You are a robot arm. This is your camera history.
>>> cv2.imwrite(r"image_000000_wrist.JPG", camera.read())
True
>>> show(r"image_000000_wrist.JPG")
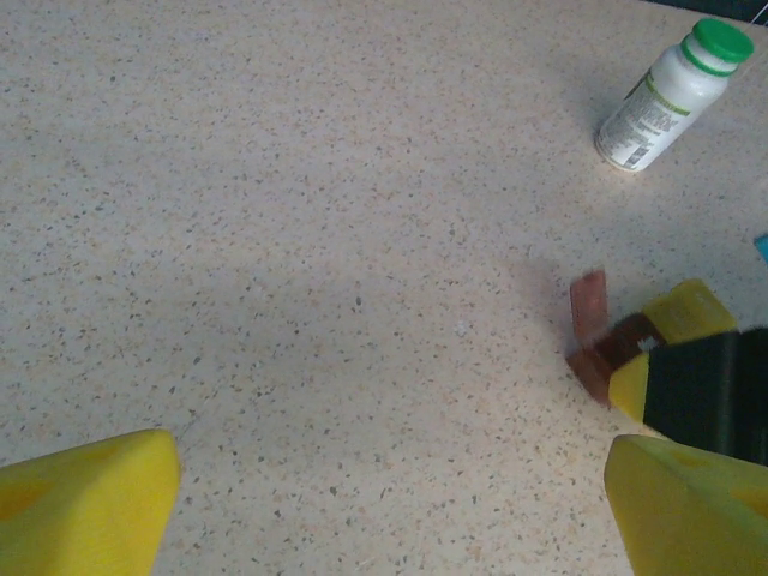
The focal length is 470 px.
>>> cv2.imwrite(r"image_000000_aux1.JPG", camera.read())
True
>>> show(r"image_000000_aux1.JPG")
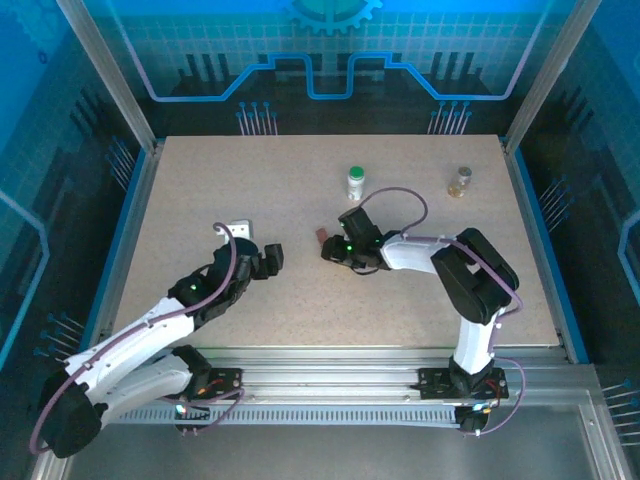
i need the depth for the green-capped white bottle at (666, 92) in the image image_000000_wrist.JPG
about 32.2 centimetres
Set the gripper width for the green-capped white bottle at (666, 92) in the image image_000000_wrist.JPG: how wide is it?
about 4.9 centimetres
